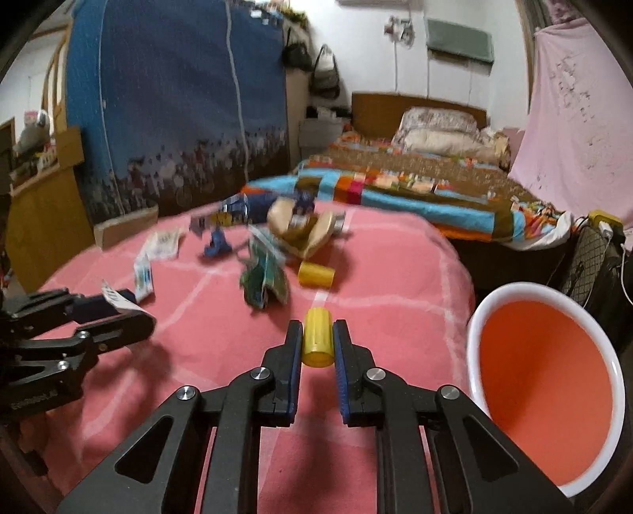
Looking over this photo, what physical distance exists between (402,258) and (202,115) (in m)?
1.155

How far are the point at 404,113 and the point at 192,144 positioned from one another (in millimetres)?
2060

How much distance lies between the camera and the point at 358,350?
96mm

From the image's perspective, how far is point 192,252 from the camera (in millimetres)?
253

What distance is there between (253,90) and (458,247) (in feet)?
4.718

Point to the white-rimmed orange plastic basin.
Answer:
(554, 395)

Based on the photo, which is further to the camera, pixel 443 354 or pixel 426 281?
pixel 426 281

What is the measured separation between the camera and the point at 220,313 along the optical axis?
165 millimetres

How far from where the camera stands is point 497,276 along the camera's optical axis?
0.601 metres

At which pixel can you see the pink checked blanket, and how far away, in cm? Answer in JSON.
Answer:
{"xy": [396, 277], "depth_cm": 19.5}

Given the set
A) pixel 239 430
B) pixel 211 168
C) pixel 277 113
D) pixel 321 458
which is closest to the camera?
pixel 239 430

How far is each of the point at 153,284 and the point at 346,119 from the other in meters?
2.414

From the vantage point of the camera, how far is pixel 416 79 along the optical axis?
5.899 ft

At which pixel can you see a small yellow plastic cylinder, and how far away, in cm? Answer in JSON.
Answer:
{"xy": [317, 341], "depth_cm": 10.8}

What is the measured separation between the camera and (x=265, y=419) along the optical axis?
0.065 meters

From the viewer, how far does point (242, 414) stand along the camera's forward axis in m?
0.058

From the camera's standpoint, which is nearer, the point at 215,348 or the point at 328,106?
the point at 215,348

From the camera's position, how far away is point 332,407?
0.368 feet

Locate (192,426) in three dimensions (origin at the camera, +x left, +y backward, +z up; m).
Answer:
(0.036, -0.054, -0.049)

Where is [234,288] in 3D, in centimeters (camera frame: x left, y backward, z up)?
(6.4, -18.8, -2.0)
